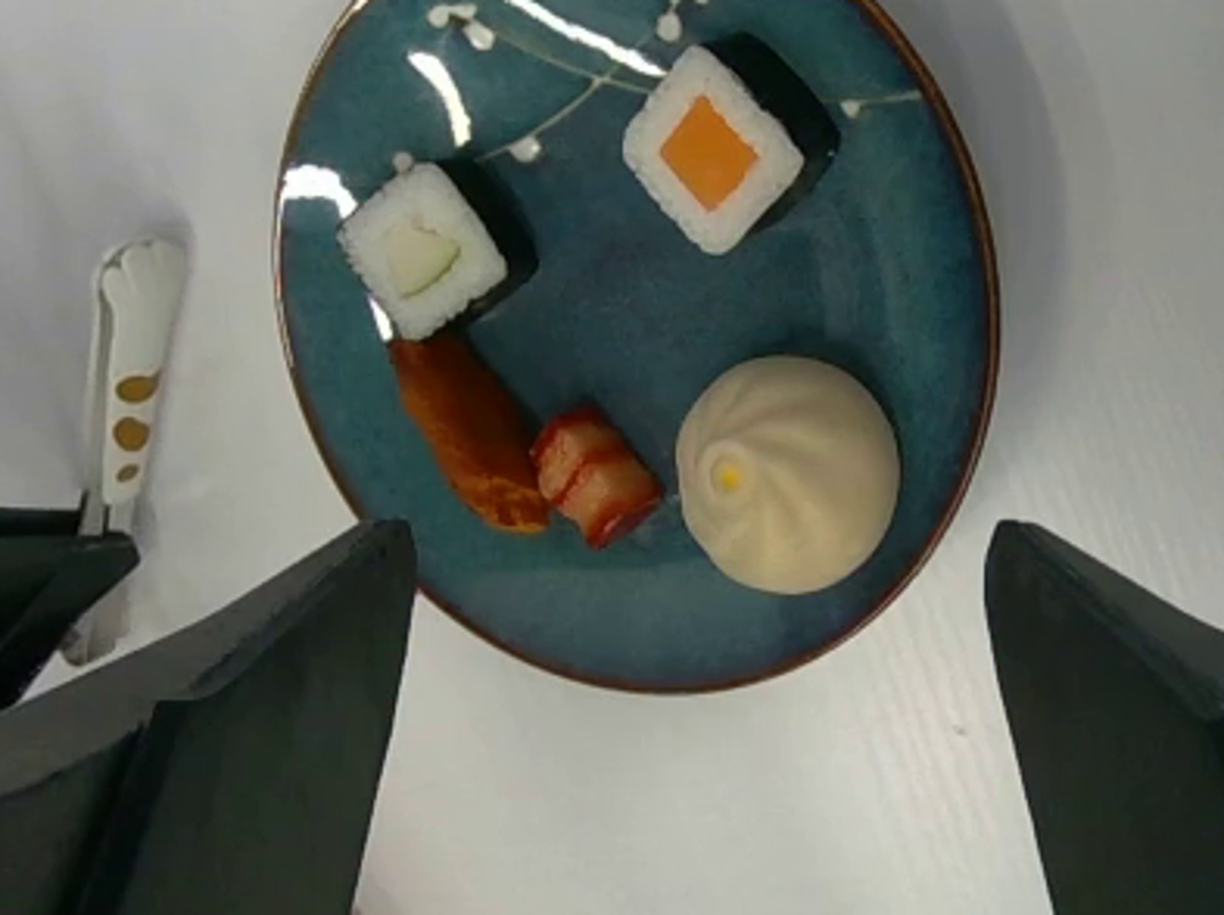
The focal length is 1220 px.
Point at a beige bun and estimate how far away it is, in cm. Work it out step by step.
Pixel: (789, 474)
Edges: (789, 356), (789, 595)
Span in pixels = 595 - 356 = 239 px
Physical span ~ 5.8 cm
Distance from the camera = focal length * physical span / span in pixels = 1220 * 5.8 / 239 = 29.6 cm
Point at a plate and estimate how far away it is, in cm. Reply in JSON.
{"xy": [917, 284], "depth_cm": 29.2}
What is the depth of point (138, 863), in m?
0.079
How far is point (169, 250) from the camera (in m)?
0.416
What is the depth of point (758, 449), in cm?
28.7
